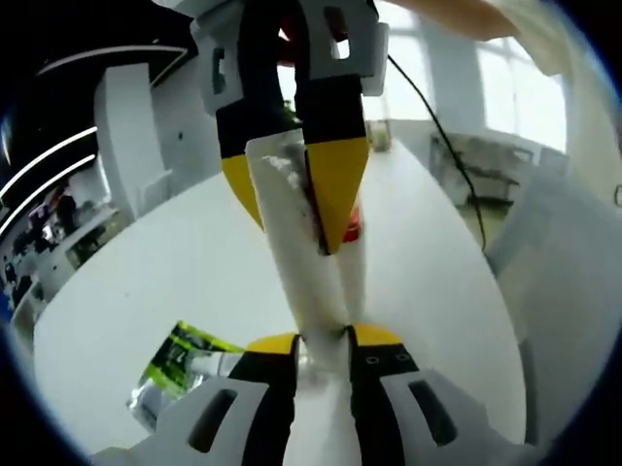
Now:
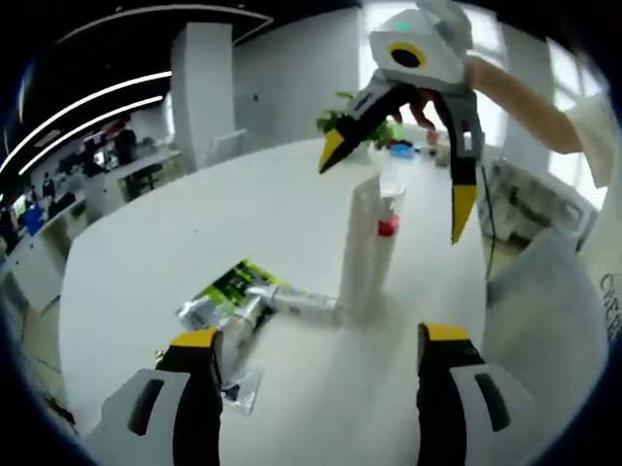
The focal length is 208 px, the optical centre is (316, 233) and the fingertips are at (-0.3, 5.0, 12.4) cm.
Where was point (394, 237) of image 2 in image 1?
[361, 239]
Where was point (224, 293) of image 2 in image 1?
[165, 373]
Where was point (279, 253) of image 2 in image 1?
[218, 303]
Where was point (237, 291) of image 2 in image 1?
[178, 367]
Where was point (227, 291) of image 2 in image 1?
[168, 369]
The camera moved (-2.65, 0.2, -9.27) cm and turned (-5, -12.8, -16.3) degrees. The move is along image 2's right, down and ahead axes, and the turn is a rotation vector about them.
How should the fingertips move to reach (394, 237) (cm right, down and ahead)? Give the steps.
Same point in image 1: (361, 239)
Lens distortion: too large to triangulate
Estimated depth ≈ 22.0 cm
Right of the camera ≈ 8.7 cm
Down from the camera ≈ 0.4 cm
Offset = (right, down, depth) - fingertips = (8.7, 0.4, 22.0) - (-0.3, 5.0, 12.4) = (9.0, -4.6, 9.6) cm
Would the fingertips close on that exact spot? no
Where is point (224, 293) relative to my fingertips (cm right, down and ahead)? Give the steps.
Same point in image 1: (165, 373)
Lens distortion: too large to triangulate
Estimated depth ≈ 28.8 cm
Right of the camera ≈ -14.1 cm
Down from the camera ≈ 9.3 cm
Offset = (right, down, depth) - fingertips = (-14.1, 9.3, 28.8) - (-0.3, 5.0, 12.4) = (-13.8, 4.3, 16.4) cm
Would the fingertips close on that exact spot? no
